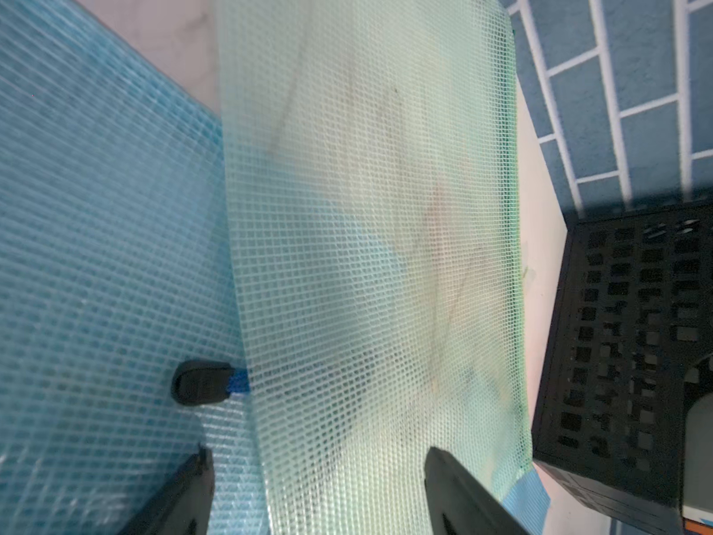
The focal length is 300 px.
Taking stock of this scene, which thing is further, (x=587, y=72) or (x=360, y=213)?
(x=587, y=72)

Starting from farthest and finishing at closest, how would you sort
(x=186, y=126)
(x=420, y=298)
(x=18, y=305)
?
(x=420, y=298), (x=186, y=126), (x=18, y=305)

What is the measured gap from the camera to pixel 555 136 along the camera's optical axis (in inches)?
13.24

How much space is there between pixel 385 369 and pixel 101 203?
126 millimetres

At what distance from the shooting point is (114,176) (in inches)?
2.91

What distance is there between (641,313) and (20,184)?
1.332 ft

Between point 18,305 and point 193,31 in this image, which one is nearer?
point 18,305

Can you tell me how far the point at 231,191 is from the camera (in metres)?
0.10

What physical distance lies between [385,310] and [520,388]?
19.1cm

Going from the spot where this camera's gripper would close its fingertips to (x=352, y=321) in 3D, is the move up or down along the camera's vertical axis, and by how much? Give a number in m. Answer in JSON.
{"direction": "up", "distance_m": 0.033}

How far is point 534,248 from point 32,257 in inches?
13.45

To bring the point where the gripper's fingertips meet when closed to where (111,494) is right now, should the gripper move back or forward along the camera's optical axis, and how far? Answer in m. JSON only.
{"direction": "back", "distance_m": 0.023}

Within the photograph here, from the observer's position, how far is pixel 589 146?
33.4cm

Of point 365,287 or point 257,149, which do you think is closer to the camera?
point 257,149

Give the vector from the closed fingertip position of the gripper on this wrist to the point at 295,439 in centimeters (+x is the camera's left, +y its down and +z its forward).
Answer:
(1.2, 0.6, 1.7)

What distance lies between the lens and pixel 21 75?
0.205 ft

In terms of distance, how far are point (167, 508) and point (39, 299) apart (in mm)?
55

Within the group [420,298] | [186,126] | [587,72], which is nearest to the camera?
[186,126]

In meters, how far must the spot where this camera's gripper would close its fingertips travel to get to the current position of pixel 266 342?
0.04

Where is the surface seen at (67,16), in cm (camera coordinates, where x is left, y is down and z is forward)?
(7.2, -5.9, 6.9)

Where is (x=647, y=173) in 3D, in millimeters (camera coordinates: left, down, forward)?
(-279, -84, 335)

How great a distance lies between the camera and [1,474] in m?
0.06

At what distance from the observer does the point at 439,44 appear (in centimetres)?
18.5

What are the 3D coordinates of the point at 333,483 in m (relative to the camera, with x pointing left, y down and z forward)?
(0.010, 0.084, 0.121)

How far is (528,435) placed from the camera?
273 mm

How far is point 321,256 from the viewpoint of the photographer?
0.12 metres

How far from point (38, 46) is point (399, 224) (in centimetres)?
13.6
